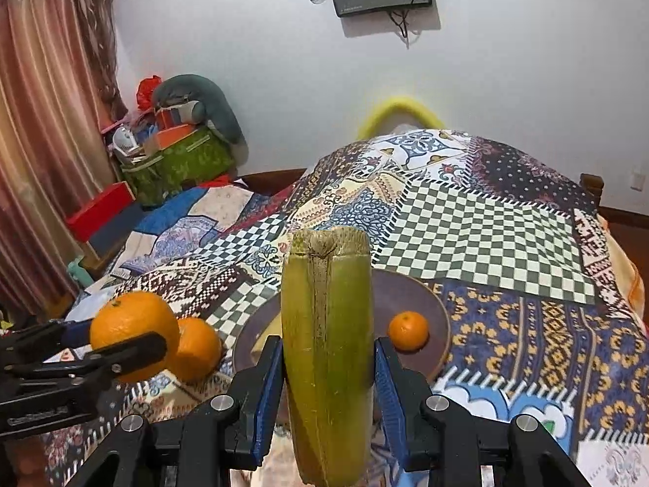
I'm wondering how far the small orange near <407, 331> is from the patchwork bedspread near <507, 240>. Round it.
Looks like 8 inches.

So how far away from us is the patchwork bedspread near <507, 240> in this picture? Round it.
12 inches from the camera.

